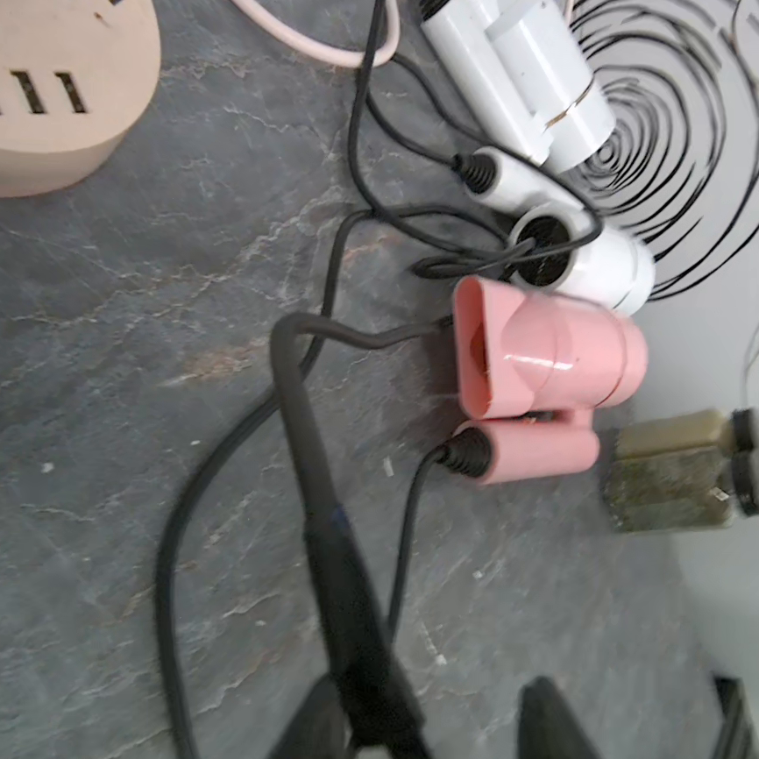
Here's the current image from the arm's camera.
Q: How wide is the pink blow dryer, for grasping purposes?
A: About 10.4 cm
Q: Checking: how far is the pink blow dryer from my camera right now?
A: About 31.6 cm
